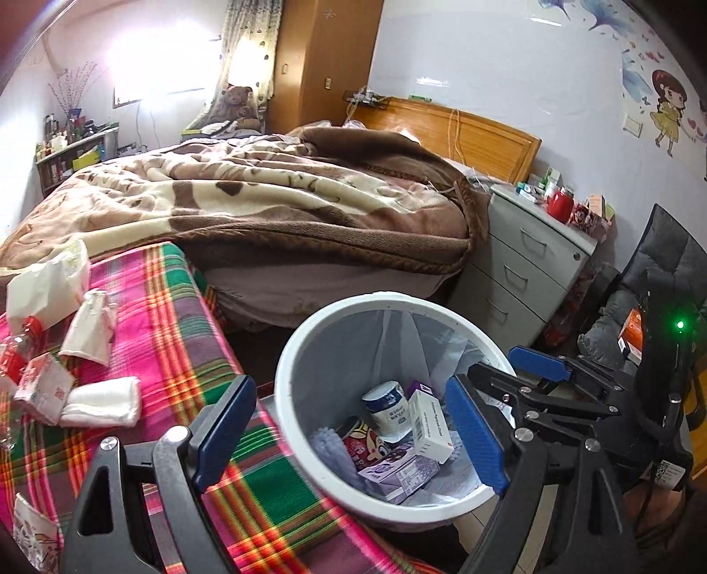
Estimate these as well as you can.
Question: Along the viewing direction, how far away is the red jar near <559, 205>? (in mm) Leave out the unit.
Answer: 599

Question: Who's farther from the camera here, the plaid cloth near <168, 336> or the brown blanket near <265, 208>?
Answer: brown blanket

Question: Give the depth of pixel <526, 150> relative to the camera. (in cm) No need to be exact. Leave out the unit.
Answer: 85

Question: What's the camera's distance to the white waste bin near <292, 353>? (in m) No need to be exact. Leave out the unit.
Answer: 0.23

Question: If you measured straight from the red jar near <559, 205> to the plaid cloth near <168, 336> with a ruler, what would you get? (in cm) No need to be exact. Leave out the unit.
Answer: 95

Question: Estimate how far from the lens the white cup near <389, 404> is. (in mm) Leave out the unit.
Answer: 306

